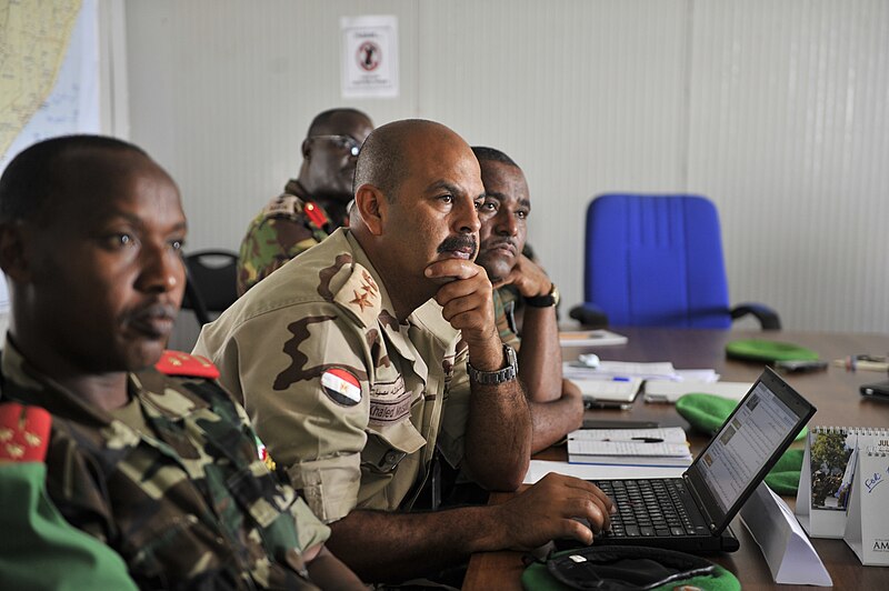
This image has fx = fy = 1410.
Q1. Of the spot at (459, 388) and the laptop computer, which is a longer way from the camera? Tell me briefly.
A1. The spot at (459, 388) is deeper.

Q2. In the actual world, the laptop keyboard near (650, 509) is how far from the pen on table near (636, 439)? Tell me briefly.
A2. Looks like 41 centimeters.

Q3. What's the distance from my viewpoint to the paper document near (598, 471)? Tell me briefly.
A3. The camera is 234 centimeters from the paper document near (598, 471).

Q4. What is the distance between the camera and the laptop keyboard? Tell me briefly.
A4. 208 centimeters from the camera.

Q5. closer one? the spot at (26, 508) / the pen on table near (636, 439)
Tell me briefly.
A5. It looks like the spot at (26, 508) is nearer.

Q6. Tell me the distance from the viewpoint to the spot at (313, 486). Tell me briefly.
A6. 193 centimeters from the camera.

